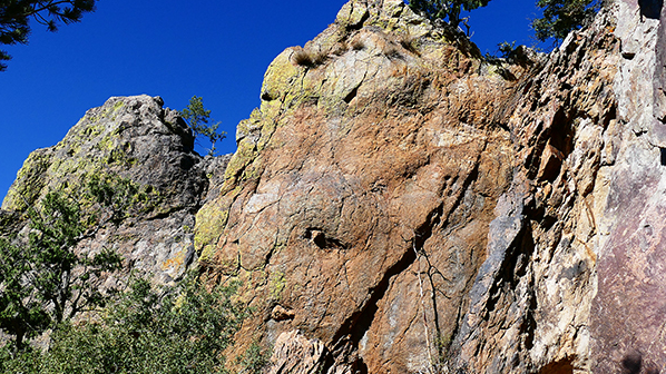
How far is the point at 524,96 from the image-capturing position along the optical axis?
58.0 ft

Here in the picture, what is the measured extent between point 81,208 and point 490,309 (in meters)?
16.0

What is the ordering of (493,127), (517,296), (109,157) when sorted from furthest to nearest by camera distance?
(109,157)
(493,127)
(517,296)

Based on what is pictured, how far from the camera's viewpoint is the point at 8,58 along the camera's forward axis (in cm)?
896

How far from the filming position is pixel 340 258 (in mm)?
16090

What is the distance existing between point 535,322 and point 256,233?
8.61 m

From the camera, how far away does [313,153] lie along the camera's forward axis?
17990mm

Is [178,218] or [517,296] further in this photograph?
[178,218]

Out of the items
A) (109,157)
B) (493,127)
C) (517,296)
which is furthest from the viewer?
(109,157)

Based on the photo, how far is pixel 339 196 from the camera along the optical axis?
55.1 feet

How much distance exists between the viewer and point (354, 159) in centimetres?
1750

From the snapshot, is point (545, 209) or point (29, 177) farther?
point (29, 177)

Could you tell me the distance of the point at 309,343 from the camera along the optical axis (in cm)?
1501

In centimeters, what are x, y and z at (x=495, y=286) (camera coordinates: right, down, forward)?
(458, 281, 1499)

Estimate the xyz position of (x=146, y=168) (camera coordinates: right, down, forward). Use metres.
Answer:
(-7.91, -0.79, 22.66)

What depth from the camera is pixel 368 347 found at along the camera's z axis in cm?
1535

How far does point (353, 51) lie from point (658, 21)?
994 cm

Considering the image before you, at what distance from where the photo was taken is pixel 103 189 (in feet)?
65.3

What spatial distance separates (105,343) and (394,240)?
8.34 metres

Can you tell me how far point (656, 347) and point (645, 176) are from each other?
13.4 ft

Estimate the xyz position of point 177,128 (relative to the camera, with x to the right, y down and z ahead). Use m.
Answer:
(-7.45, -2.81, 25.54)

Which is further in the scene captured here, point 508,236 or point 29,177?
point 29,177

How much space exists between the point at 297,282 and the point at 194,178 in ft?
29.2
